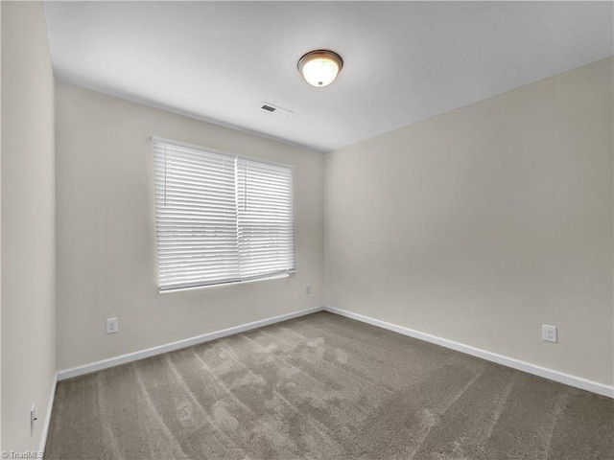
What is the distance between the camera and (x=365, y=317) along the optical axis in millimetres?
3666

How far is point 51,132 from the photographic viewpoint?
6.58ft

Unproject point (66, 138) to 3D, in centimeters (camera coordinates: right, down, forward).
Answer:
(-197, -75, 227)

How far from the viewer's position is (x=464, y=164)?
2.74 metres

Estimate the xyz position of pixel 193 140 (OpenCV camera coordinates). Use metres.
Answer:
(-1.21, -0.96, 2.95)

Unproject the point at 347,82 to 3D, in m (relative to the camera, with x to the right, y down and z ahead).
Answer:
(0.34, -1.23, 2.31)

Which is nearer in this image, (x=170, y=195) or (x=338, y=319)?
(x=170, y=195)

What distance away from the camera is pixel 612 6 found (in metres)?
1.56

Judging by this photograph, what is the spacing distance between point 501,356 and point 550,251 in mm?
1023

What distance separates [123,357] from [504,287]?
347 centimetres

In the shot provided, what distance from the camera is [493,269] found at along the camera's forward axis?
8.36 feet

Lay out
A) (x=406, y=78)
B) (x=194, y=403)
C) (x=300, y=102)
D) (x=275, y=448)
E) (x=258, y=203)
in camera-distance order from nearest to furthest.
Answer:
(x=275, y=448), (x=194, y=403), (x=406, y=78), (x=300, y=102), (x=258, y=203)

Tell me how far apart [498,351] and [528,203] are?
53.0 inches

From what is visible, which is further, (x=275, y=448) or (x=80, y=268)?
(x=80, y=268)

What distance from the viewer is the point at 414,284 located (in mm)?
3160

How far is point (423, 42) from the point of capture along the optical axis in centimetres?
183

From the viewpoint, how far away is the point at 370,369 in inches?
95.0

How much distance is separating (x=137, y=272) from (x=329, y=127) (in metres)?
2.55

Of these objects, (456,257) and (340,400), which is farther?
(456,257)

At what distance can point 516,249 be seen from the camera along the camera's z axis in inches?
95.0

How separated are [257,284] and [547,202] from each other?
2.99 metres

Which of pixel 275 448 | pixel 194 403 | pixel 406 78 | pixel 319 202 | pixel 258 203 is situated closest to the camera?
pixel 275 448

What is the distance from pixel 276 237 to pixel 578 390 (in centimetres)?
312
